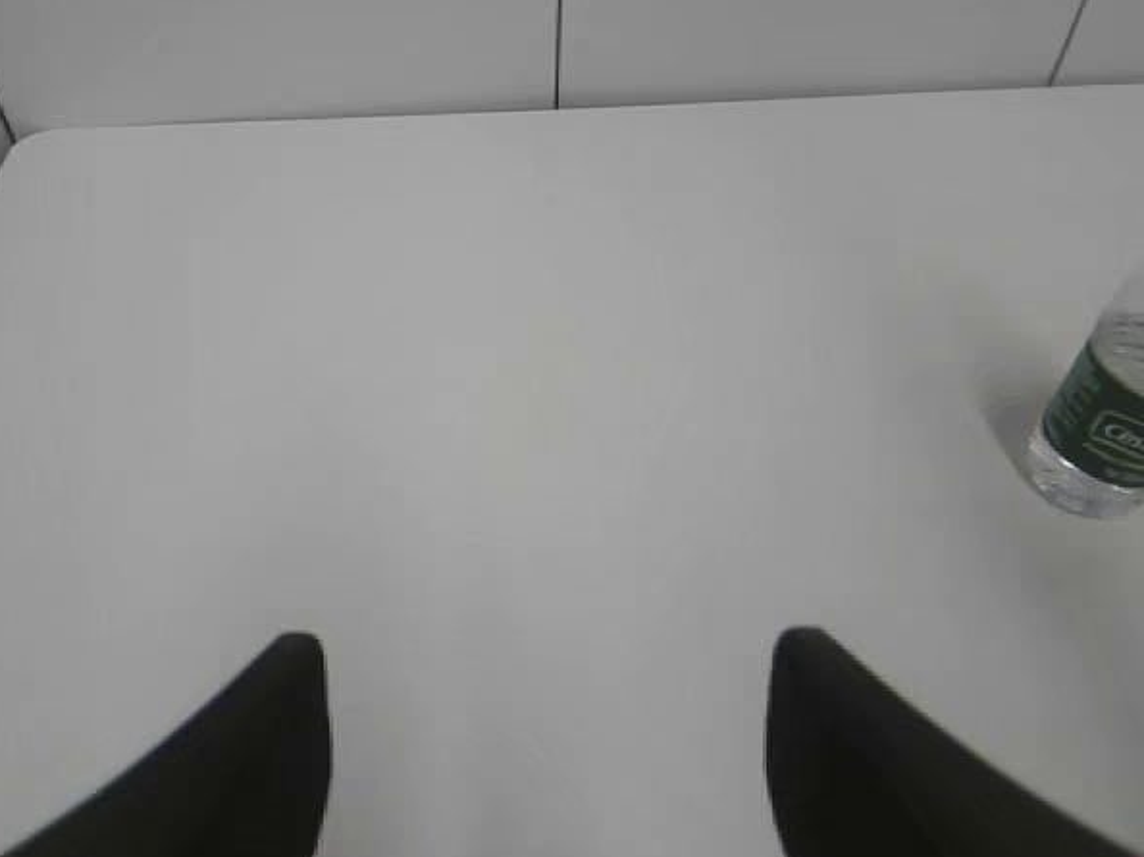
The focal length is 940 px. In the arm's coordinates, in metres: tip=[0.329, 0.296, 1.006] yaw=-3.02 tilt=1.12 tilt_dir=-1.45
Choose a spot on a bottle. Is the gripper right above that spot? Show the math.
Bottle: pixel (1087, 445)
Going straight down, the gripper lands: below the picture
Offset right in the picture ≈ 0.247 m
Offset up in the picture ≈ 0.235 m
Picture right, in the arm's axes = (cos(yaw), sin(yaw)) = (cos(-3.02), sin(-3.02)) = (-0.993, -0.121)
Picture up, in the arm's axes = (-sin(yaw), cos(yaw)) = (0.121, -0.993)
Move = offset right × picture right + offset up × picture up = 0.247 × (-0.993, -0.121) + 0.235 × (0.121, -0.993) = (-0.217, -0.263) m
Goal = tip + move = (0.329, 0.296) + (-0.217, -0.263) = (0.112, 0.033) m
Distance to move = √((-0.217)² + (-0.263)²) = 0.341 m
Lined up (within 0.02 m)? 0.341 ≥ 0.02, so no
